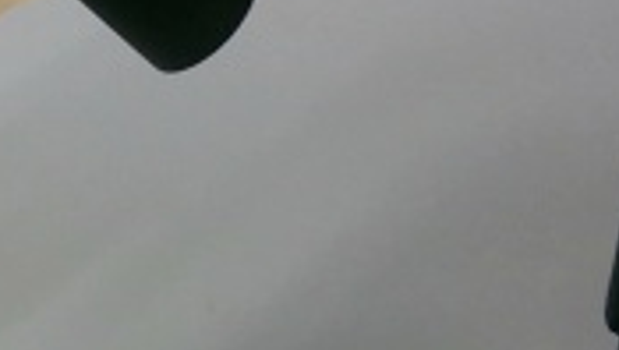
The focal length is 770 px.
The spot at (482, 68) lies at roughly 0.365 m from the camera.
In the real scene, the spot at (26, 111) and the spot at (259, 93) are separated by 0.120 m, point to point.
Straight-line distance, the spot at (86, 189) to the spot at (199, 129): 0.059 m.
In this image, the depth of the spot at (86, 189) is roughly 0.321 m.
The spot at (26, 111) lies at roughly 0.372 m from the camera.
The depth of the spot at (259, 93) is 0.366 m.
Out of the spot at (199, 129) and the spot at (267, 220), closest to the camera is the spot at (267, 220).
